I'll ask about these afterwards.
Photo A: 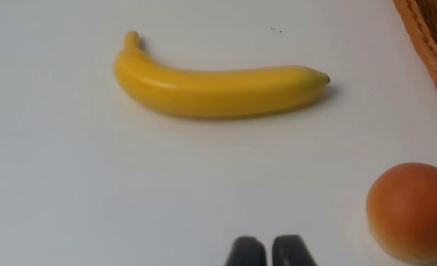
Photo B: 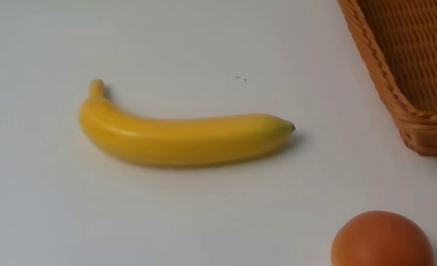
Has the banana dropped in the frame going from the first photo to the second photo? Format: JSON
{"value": "yes"}

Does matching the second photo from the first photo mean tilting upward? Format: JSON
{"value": "yes"}

